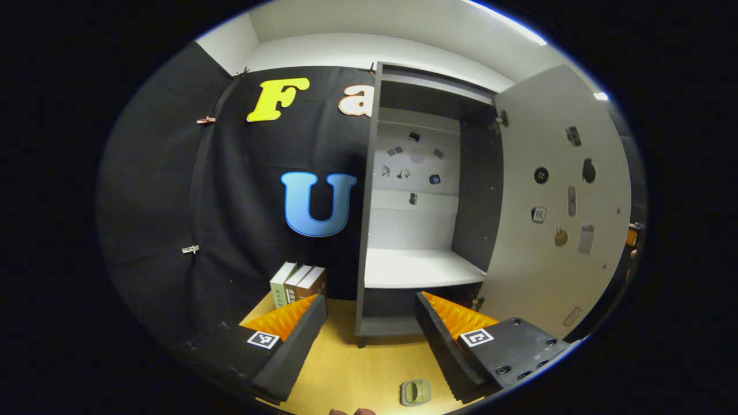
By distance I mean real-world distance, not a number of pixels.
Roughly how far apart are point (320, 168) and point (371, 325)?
0.704 m

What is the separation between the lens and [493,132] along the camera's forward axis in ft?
1.391

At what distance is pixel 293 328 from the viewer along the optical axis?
88mm

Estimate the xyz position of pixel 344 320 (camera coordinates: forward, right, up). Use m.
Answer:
(0.616, -0.092, -0.501)

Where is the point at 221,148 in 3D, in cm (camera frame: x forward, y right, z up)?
(61.7, -68.4, 33.0)

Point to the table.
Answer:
(357, 369)

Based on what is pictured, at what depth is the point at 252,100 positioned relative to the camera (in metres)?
0.629

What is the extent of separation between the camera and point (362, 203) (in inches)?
31.09

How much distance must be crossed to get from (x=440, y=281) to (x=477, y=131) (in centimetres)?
58.0

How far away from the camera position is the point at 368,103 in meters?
0.758

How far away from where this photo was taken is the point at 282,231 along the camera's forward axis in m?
0.756

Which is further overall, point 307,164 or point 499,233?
point 307,164

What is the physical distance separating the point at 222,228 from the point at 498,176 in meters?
1.114

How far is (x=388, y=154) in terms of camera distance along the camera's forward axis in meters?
0.671

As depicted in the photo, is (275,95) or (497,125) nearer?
(497,125)

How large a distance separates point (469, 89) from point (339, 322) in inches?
40.83

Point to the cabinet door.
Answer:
[553, 219]

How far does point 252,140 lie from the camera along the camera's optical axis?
672 mm

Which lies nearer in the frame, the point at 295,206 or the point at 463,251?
the point at 463,251
